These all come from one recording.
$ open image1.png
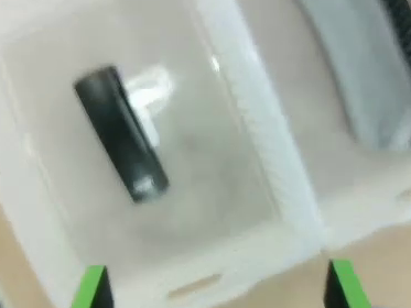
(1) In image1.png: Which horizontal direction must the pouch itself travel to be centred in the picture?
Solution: left
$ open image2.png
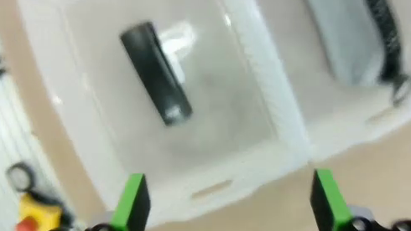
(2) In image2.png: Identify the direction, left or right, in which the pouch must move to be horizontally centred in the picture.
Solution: left
